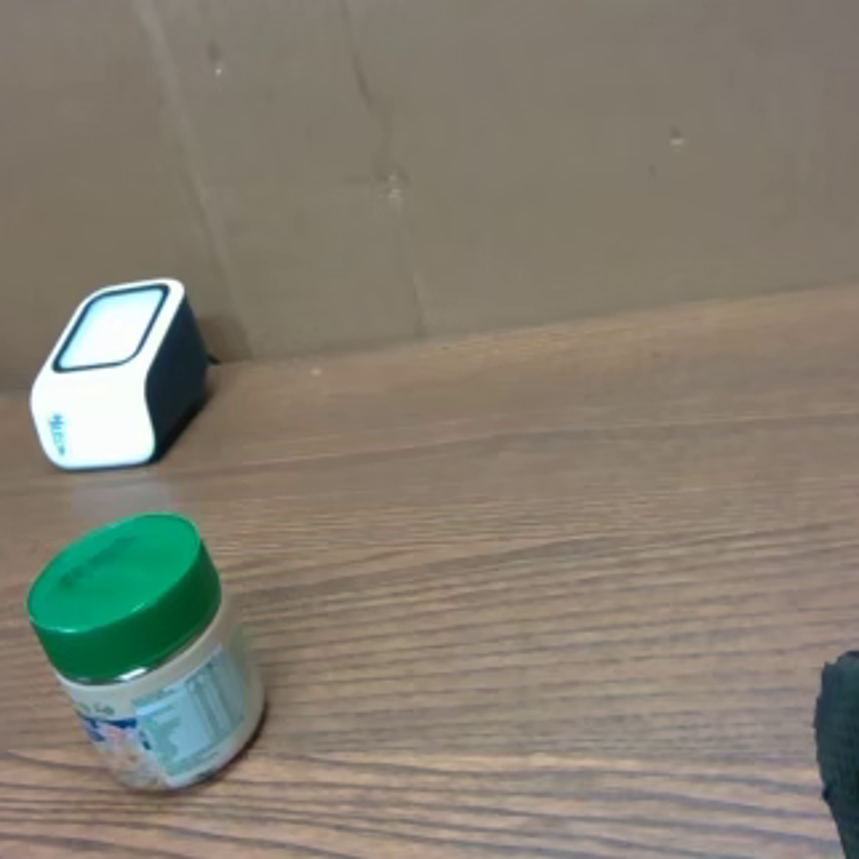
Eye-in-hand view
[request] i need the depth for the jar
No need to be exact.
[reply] 29 cm.
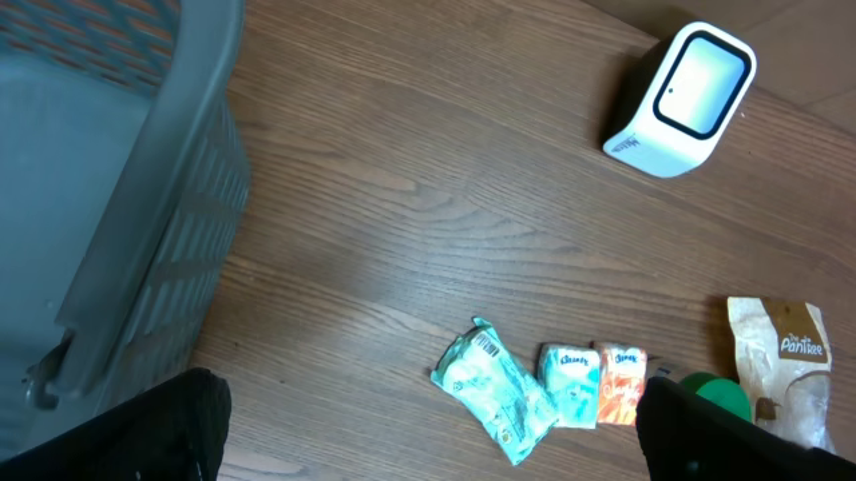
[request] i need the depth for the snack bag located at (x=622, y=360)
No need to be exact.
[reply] 43 cm.
